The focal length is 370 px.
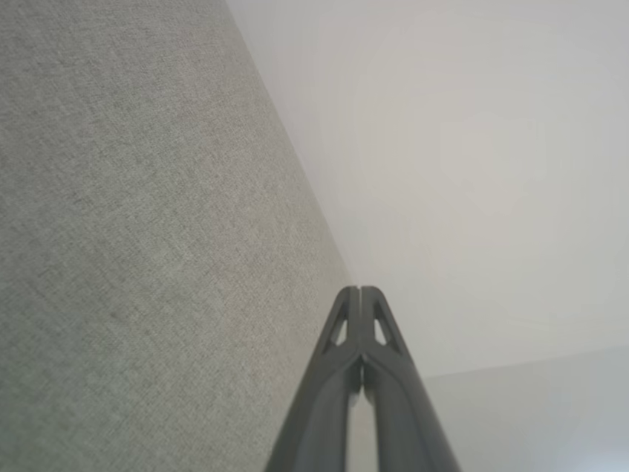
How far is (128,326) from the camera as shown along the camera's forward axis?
0.175 metres

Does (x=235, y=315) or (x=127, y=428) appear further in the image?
(x=235, y=315)

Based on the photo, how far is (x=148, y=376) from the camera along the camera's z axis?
0.581 ft

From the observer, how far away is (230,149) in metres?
0.285

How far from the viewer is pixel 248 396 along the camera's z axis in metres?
0.227

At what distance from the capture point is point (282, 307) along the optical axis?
0.935 ft

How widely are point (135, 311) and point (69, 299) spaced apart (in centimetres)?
2.8

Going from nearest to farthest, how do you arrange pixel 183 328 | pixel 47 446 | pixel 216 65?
pixel 47 446 → pixel 183 328 → pixel 216 65

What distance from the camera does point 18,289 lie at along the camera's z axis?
0.143m

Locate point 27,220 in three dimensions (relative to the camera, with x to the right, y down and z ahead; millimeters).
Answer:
(-109, -6, 152)

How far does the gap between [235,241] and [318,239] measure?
0.513 feet

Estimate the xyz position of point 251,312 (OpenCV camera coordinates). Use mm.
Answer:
(-41, 51, 250)

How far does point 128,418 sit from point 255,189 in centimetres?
18.0

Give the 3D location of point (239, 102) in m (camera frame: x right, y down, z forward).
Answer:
(-0.064, -0.116, 0.326)

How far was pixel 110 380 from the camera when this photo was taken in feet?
0.531

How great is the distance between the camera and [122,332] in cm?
17.2

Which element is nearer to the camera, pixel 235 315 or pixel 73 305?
pixel 73 305

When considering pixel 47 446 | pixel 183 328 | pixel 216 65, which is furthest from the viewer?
pixel 216 65

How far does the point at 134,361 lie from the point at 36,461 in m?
0.047

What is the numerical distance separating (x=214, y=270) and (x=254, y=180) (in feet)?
0.323

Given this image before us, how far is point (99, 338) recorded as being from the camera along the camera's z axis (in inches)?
6.40

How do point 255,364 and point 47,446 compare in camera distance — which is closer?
point 47,446

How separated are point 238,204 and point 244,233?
22 mm
